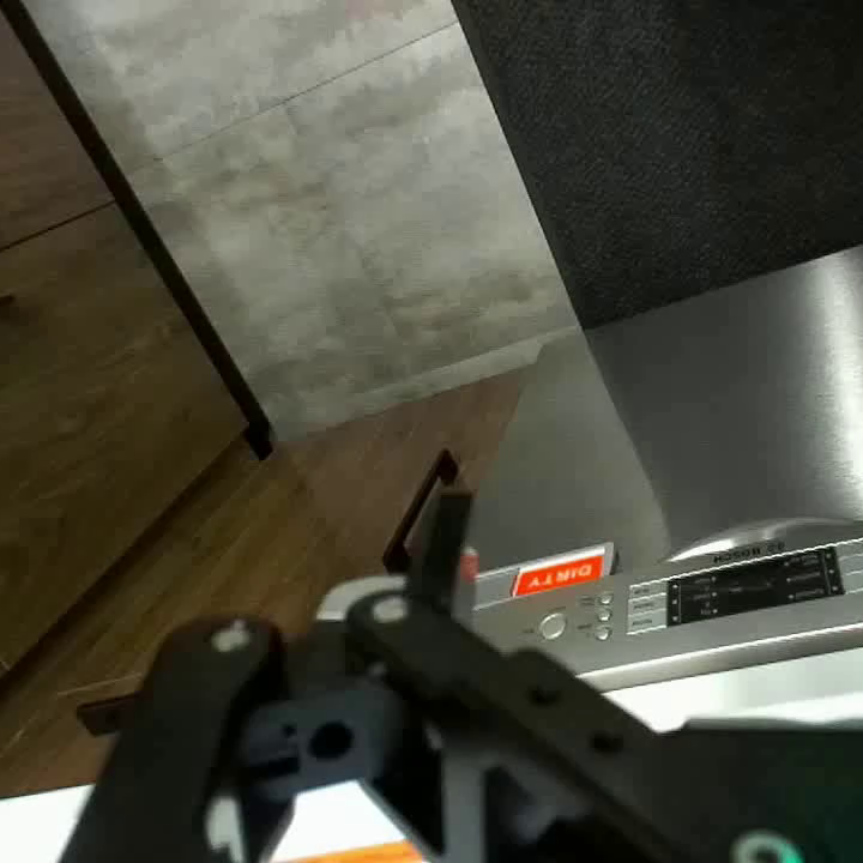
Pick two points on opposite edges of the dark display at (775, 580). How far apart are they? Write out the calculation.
Physical size: about 11.8 cm
Edges: (667, 602), (837, 569)
Apparent size = sqrt((837 - 667)^2 + (602 - 569)^2) = 173 px
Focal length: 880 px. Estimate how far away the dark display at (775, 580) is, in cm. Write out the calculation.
Depth = focal length * physical size / apparent size = 880 * 11.8 / 173 = 60.0 cm
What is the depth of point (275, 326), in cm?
149.6
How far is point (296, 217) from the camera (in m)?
1.392
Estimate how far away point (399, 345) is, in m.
1.470
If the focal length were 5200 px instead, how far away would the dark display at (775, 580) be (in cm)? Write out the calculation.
Depth = focal length * physical size / apparent size = 5200 * 11.8 / 173 = 354.7 cm
